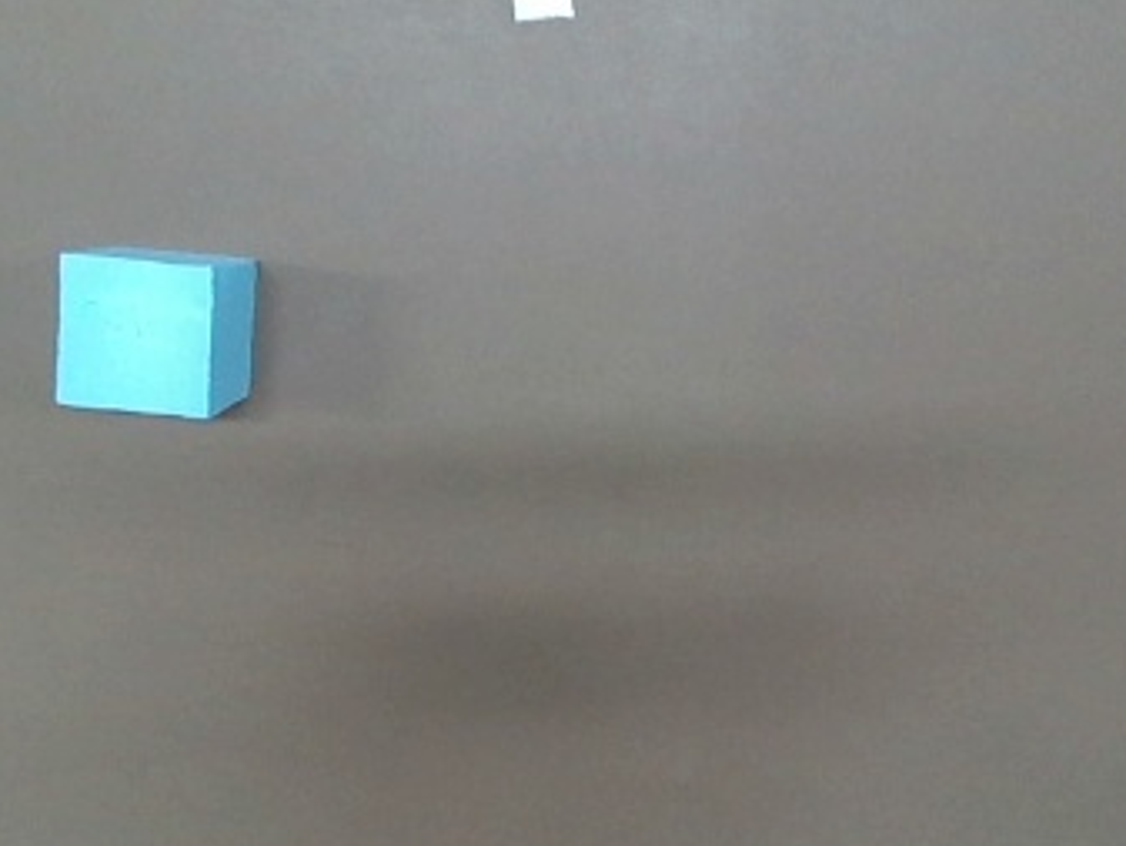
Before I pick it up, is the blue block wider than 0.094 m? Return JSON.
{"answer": false}
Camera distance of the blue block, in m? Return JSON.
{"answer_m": 0.500}
